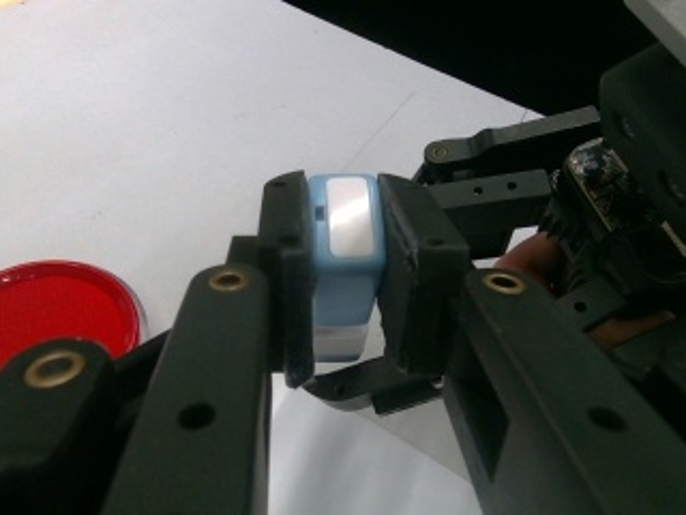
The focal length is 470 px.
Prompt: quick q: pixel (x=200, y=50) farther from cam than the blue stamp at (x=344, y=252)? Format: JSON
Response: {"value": true}

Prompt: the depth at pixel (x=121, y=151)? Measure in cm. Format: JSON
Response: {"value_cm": 27.0}

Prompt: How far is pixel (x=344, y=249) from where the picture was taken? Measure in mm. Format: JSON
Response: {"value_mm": 101}

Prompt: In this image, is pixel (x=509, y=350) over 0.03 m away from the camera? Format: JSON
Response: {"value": true}

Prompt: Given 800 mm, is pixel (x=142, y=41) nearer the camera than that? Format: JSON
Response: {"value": true}

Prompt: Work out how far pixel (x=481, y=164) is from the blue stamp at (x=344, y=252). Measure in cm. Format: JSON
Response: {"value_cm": 7.8}

